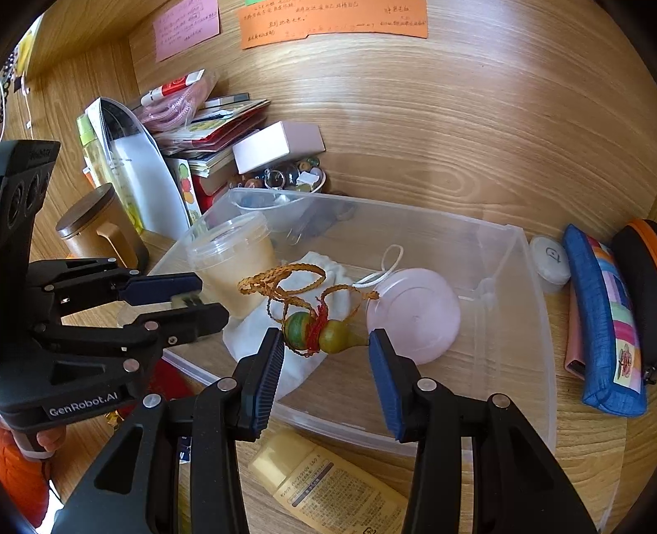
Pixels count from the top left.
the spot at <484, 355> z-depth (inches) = 6.5
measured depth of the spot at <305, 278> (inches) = 6.5
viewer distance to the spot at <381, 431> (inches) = 5.5
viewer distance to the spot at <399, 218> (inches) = 7.3
